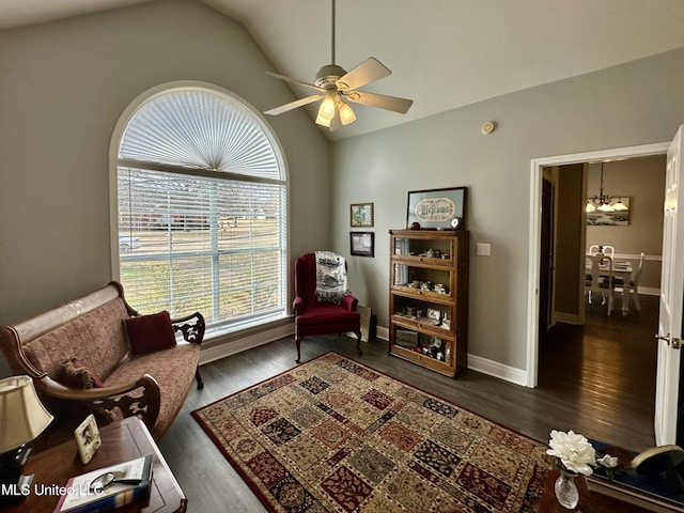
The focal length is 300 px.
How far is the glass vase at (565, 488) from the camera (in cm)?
108.0
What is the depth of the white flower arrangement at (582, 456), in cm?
103.3
